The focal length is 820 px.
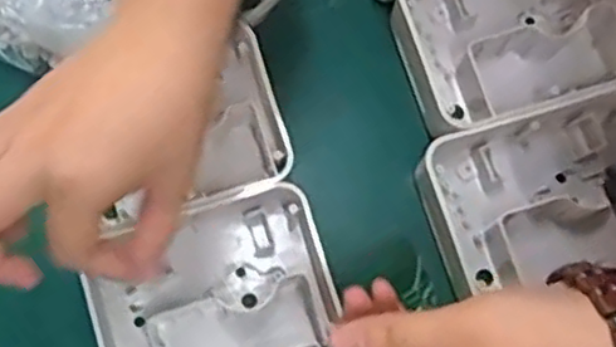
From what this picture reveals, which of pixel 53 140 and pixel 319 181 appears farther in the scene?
pixel 319 181

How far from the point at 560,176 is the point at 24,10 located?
317 mm

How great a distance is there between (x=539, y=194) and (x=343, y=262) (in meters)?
0.120

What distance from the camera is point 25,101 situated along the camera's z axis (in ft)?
1.032

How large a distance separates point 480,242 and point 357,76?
127 millimetres

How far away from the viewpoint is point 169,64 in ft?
0.989

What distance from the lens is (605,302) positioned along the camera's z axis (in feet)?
0.981

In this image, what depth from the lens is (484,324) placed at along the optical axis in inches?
11.90

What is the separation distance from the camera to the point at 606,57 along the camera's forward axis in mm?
508

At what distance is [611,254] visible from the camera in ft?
1.571

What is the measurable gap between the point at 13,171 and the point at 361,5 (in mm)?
286

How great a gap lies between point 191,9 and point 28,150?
0.079 meters

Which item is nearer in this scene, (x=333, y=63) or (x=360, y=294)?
(x=360, y=294)

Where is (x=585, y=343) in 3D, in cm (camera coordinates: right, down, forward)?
(9.6, 6.0, 29.5)

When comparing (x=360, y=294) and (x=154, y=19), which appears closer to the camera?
(x=154, y=19)

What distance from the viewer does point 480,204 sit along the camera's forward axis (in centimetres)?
49.3

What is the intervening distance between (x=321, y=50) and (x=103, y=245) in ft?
0.798

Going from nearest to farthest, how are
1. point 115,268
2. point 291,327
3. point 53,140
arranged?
point 53,140 < point 115,268 < point 291,327

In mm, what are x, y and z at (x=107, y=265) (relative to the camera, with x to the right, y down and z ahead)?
(-81, 37, 324)

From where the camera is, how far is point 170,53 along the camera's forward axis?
0.301m

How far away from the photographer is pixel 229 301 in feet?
1.518

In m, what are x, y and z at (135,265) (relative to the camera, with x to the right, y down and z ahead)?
(-0.071, 0.038, 0.332)

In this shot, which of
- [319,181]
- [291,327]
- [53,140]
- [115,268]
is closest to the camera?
[53,140]
